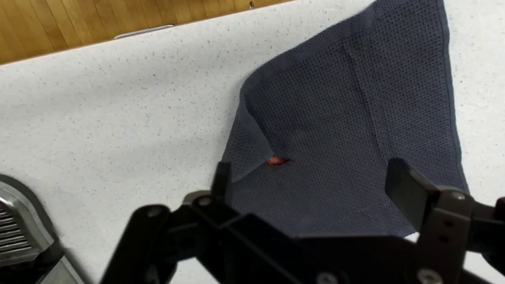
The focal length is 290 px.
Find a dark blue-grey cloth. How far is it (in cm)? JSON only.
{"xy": [339, 118], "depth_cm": 36.5}
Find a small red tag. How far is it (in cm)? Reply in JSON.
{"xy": [277, 160], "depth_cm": 39.3}
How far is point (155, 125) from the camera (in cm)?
37.8
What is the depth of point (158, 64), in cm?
34.2
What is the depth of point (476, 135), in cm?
37.9
